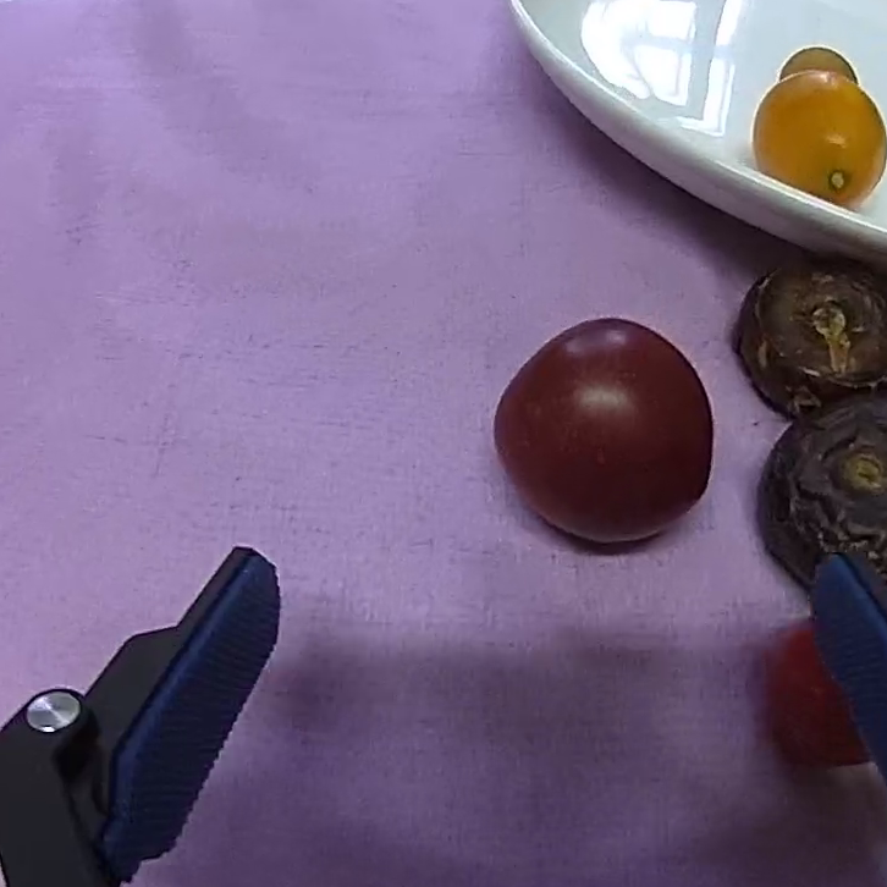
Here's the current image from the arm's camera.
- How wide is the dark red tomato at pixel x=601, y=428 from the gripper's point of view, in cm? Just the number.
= 4.0
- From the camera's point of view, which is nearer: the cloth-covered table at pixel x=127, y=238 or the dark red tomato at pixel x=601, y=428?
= dark red tomato
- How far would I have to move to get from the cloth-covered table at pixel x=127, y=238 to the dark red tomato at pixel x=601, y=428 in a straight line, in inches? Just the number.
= 5.9
